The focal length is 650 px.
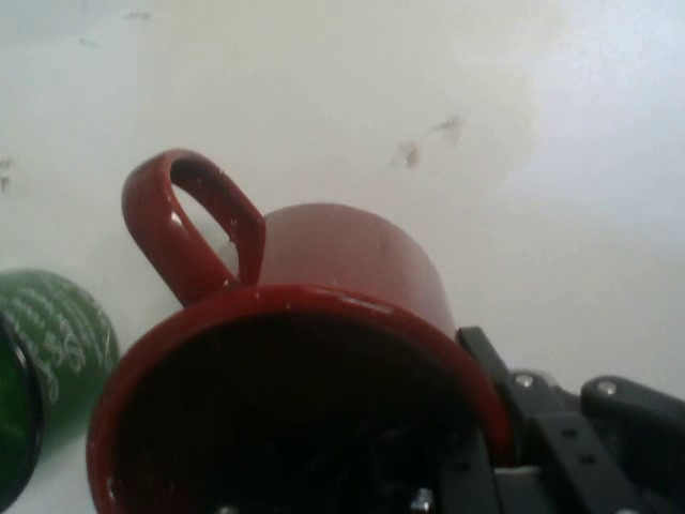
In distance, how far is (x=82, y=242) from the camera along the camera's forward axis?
0.947 ft

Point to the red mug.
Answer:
(322, 320)

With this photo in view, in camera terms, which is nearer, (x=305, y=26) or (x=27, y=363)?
(x=27, y=363)

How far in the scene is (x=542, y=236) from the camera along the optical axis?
276 mm

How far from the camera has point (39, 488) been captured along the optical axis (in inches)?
11.79

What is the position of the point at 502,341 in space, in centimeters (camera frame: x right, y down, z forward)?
(6.9, 3.7, 28.0)

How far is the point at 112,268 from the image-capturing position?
289 millimetres

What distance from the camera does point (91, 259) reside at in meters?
0.289

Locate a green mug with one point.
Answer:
[49, 343]

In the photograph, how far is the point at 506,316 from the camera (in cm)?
27.9

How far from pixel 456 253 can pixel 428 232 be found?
15mm

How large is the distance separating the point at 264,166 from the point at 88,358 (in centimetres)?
10.6

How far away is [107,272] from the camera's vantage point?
0.289 meters

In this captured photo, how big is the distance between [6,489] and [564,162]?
0.814 feet

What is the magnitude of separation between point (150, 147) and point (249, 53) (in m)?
0.060

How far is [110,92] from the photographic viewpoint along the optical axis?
28.3cm

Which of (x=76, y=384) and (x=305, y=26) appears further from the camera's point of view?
(x=305, y=26)

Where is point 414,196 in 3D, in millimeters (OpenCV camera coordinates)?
(31, -26, 278)

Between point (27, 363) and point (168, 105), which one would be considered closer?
point (27, 363)
